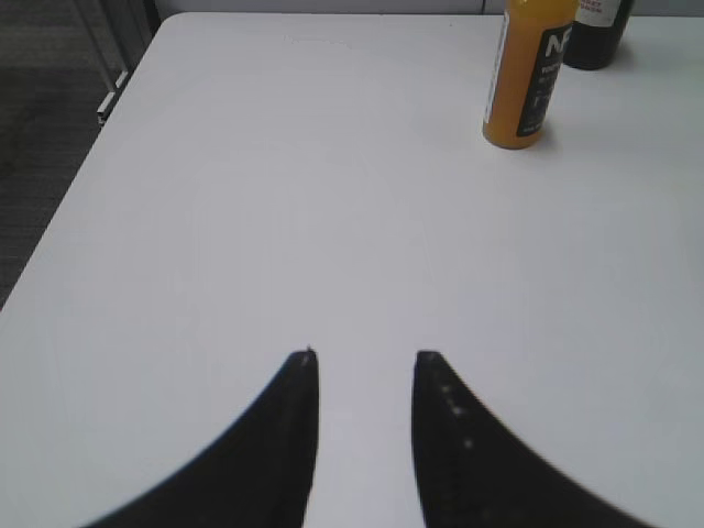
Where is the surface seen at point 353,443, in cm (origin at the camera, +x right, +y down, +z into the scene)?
(-0.1, 11.1, 30.8)

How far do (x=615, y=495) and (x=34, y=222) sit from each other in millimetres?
1402

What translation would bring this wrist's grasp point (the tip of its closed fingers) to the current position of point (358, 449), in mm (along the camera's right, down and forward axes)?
(-1, 81, 186)

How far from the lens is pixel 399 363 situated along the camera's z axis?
0.338 meters

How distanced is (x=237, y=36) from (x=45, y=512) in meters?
0.490

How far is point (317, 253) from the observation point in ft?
1.308

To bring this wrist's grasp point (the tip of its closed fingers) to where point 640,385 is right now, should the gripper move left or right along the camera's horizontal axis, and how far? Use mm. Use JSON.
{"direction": "right", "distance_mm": 166}

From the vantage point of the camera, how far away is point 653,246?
15.14 inches

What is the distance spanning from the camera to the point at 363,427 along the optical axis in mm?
313

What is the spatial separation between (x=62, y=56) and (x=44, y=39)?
6.25 inches

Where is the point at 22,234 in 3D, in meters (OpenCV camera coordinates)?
(-0.795, -0.033, 1.303)

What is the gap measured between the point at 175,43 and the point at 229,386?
43.0 cm

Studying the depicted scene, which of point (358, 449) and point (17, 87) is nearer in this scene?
point (358, 449)

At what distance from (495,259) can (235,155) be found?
24.0 centimetres

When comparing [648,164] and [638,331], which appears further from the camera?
[648,164]

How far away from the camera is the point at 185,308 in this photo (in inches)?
14.71

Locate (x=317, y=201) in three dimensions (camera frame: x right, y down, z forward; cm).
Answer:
(-3.0, -3.8, 43.3)

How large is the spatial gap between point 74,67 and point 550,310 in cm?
184.5

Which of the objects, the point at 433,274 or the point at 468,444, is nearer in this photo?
the point at 468,444

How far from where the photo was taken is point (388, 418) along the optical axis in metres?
0.316

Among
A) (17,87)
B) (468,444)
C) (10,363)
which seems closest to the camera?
(468,444)

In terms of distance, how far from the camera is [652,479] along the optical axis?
287mm

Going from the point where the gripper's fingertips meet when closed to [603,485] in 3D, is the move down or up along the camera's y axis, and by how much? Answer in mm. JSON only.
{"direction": "down", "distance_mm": 92}

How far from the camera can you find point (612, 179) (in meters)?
0.429

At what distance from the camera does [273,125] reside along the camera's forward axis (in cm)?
49.9

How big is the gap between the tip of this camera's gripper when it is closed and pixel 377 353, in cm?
22.6

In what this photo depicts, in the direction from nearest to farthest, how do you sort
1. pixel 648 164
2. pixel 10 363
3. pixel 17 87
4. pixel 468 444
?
pixel 468 444 < pixel 10 363 < pixel 648 164 < pixel 17 87
